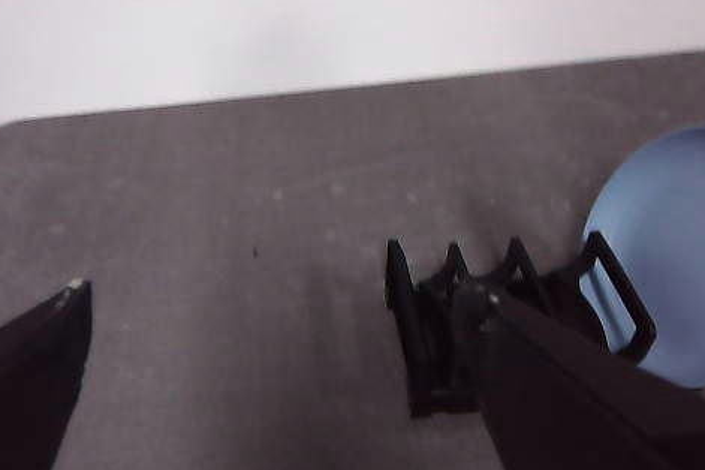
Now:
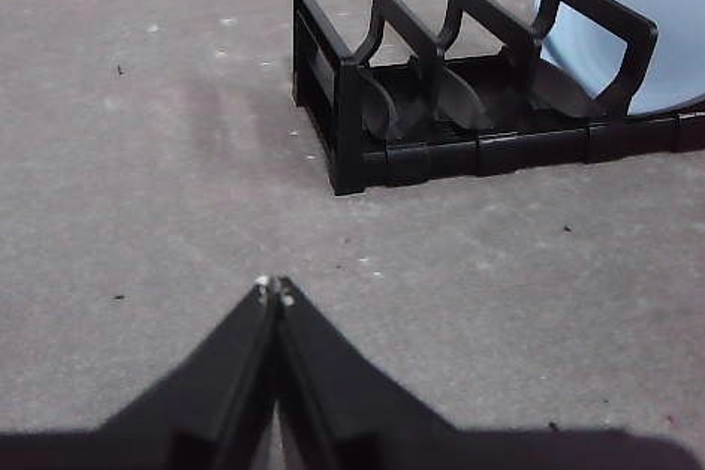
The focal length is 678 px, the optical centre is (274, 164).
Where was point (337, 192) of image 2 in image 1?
[412, 414]
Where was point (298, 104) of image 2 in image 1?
[388, 307]
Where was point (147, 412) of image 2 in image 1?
on the gripper
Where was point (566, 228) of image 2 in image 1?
out of view
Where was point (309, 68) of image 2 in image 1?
[397, 300]
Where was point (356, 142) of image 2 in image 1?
[427, 391]
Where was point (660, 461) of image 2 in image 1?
on the gripper
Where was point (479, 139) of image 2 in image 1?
hidden
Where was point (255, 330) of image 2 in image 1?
on the gripper
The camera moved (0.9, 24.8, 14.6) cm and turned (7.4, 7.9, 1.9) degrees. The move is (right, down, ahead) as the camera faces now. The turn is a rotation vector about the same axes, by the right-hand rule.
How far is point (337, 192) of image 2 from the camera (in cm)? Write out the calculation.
Match in image 1: (412, 414)
Lens distortion: small
Without the rotation = (412, 414) rotated by (-7.4, -7.9, -1.9) degrees = (332, 509)
Disparity in y = 509 - 192 = 317 px
Pixels from centre = 509 - 164 = 345 px
Depth = (focal length × move down - pixels from centre × move ahead) / disparity = (678 × 24.8 - 345 × 14.6) / 317 = (16814.4 - 5037) / 317 = 11777.4 / 317 = 37.2 cm
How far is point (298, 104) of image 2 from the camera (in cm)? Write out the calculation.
Match in image 1: (388, 307)
Lens distortion: small
Without the rotation = (388, 307) rotated by (-7.4, -7.9, -1.9) degrees = (302, 396)
Disparity in y = 396 - 104 = 292 px
Pixels from centre = 396 - 164 = 232 px
Depth = (focal length × move down - pixels from centre × move ahead) / disparity = (678 × 24.8 - 232 × 14.6) / 292 = (16814.4 - 3387.2) / 292 = 13427.2 / 292 = 46.0 cm
